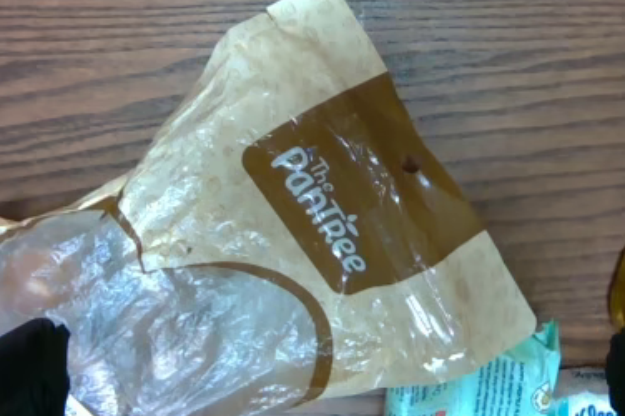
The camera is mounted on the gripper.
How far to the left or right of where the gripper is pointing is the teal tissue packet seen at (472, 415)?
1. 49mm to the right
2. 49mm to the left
1.
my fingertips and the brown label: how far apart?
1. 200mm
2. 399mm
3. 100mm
3.
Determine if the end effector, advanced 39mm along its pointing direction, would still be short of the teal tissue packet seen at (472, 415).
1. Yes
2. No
1.
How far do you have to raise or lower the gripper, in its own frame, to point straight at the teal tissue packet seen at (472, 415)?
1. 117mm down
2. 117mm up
1.
